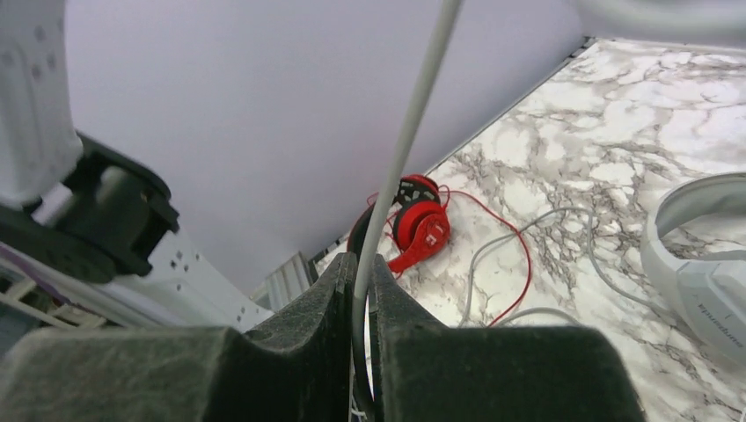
The lateral correction needed for the red-and-black headset at (420, 233) is to the right.
Straight-line range from the fingertips to the light grey headphones at (700, 283): 31.7 cm.
Along the tool axis, the red-and-black headset at (420, 233) sits beyond the tool tip by 25.2 cm.
